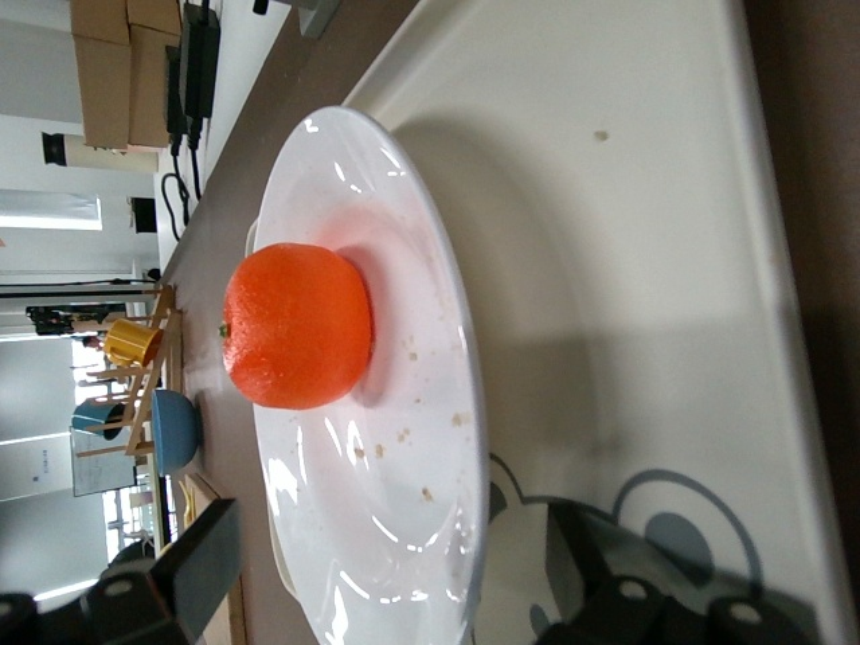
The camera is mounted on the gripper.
The white plate at (378,477) and the orange at (297,332) are 7 cm apart.
Measured across, the orange comes to 6 cm.
The depth of the orange is 20 cm.
